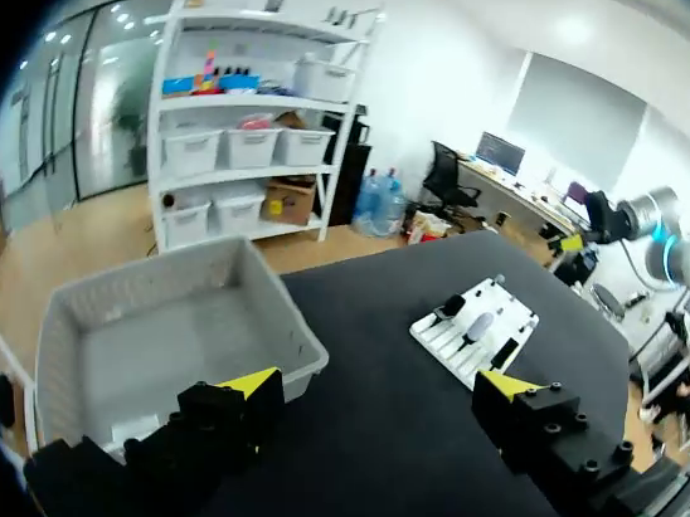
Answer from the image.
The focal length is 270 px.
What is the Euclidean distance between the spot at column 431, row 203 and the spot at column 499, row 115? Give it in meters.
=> 1.53 metres
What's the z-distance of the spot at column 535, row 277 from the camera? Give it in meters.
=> 0.64 metres
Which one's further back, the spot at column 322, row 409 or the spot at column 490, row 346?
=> The spot at column 490, row 346
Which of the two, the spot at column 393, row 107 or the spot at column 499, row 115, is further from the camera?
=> The spot at column 499, row 115
